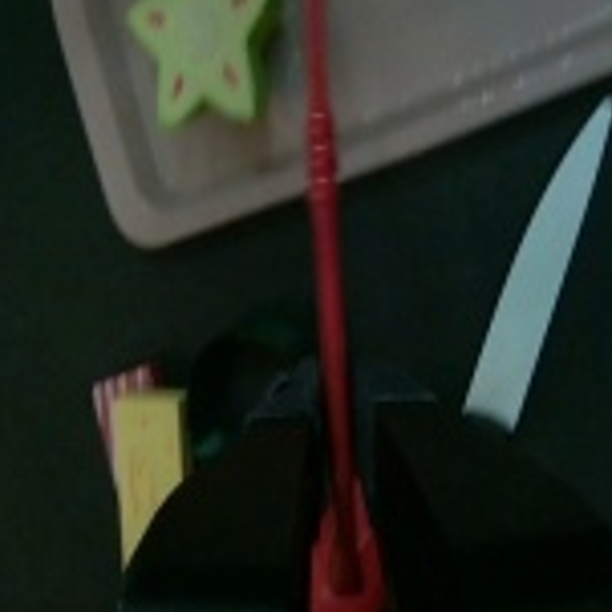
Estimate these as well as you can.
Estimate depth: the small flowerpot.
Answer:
I can't find the small flowerpot in this picture.
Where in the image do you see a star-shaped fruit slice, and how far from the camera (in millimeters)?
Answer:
<204, 18>, 217 mm
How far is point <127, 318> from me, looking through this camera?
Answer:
260 mm.
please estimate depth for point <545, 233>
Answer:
212 mm.
